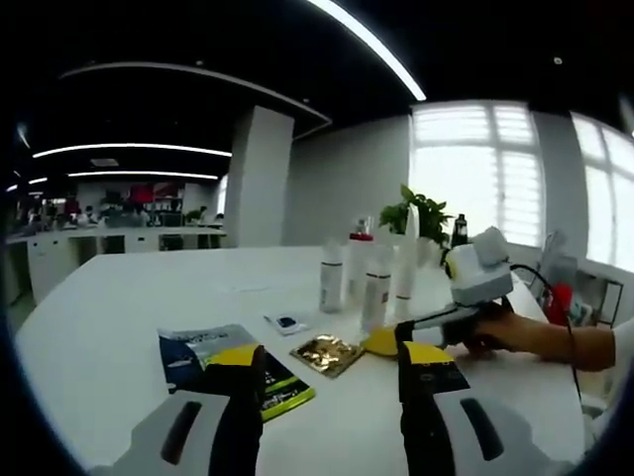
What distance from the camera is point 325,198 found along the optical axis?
321.2 centimetres

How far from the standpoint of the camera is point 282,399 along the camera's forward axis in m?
0.141

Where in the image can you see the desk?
(118,307)

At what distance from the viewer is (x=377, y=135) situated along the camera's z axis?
252.7 centimetres

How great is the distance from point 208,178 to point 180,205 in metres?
0.978

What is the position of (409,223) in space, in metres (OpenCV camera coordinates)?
(0.133, -0.043, 0.322)

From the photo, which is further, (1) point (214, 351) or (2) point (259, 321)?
(2) point (259, 321)

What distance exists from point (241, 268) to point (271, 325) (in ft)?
1.200

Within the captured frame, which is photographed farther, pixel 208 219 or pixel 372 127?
pixel 208 219

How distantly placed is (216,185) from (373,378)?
5.514 meters

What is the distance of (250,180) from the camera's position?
8.115 ft

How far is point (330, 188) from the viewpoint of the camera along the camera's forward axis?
3134 millimetres

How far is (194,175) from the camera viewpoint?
13.661 feet

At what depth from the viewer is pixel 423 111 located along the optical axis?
6.729ft

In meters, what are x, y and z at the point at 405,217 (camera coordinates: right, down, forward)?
(0.370, -0.153, 0.939)

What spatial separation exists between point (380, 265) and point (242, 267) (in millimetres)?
466

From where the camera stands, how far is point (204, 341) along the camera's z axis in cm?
20.1

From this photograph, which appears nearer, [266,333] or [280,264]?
[266,333]
